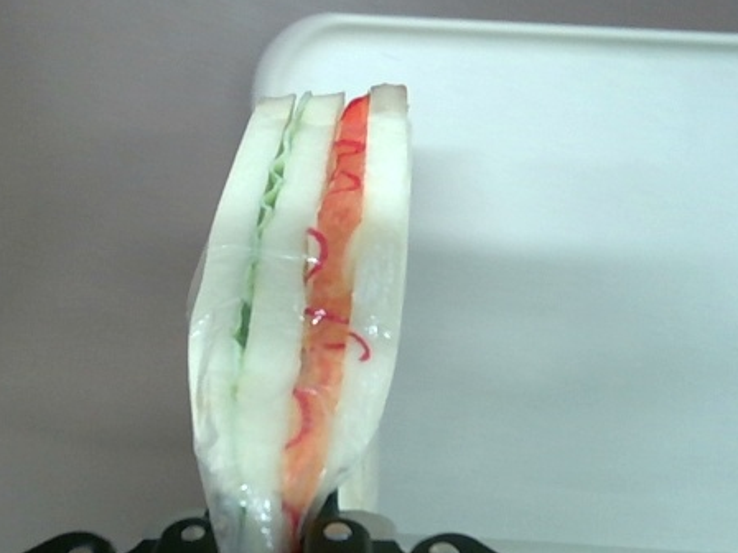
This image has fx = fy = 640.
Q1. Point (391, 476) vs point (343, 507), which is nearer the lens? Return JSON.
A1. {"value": "point (343, 507)"}

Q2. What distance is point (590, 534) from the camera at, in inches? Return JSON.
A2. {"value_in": 13.0}

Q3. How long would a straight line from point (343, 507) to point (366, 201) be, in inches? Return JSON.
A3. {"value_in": 2.9}

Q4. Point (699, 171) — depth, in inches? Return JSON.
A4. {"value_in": 11.4}

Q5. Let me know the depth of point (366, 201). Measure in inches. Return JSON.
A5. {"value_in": 6.4}

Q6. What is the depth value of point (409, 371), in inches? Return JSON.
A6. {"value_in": 12.2}

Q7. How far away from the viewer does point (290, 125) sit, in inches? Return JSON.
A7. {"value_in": 7.3}

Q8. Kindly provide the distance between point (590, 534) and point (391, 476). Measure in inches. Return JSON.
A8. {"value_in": 4.2}

